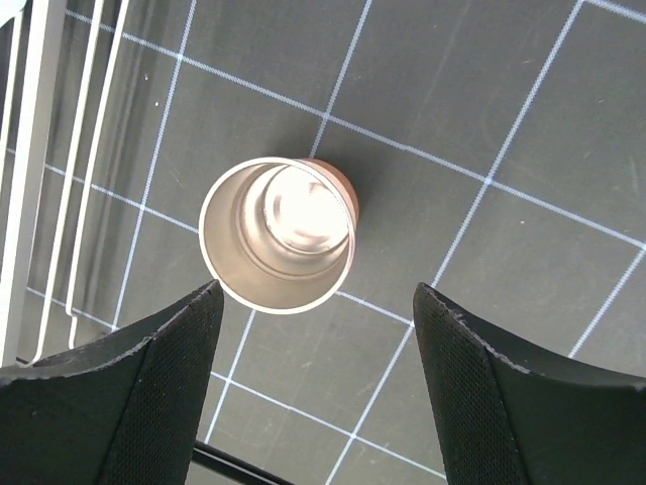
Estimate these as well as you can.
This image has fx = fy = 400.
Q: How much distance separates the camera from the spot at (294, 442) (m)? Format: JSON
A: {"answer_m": 0.322}
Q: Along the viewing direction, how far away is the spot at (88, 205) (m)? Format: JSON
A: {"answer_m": 0.297}
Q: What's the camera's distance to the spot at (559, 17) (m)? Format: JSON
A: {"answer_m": 0.217}
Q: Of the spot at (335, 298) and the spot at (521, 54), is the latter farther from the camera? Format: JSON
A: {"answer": false}
